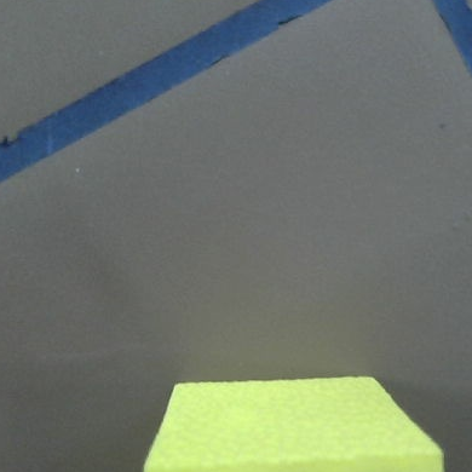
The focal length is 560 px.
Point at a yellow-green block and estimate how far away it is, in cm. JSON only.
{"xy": [288, 460], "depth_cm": 10.5}
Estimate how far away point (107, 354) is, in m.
0.17
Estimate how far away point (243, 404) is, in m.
0.14
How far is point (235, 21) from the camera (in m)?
0.17
